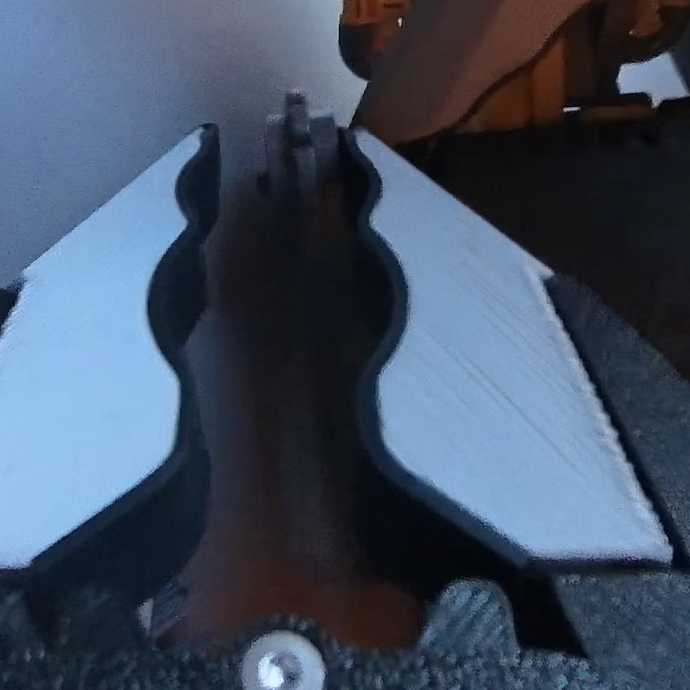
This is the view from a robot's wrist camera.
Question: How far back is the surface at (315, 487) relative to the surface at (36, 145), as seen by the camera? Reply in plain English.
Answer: It's 30 millimeters deeper.

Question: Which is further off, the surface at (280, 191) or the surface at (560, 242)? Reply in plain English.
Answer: It's the surface at (280, 191).

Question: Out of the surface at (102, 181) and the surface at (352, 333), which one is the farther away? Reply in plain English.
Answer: The surface at (352, 333) sits farther back.

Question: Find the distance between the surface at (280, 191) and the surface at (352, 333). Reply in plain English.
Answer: Straight line: 40 millimeters.

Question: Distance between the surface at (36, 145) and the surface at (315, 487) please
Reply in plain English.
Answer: 99 millimeters or so.

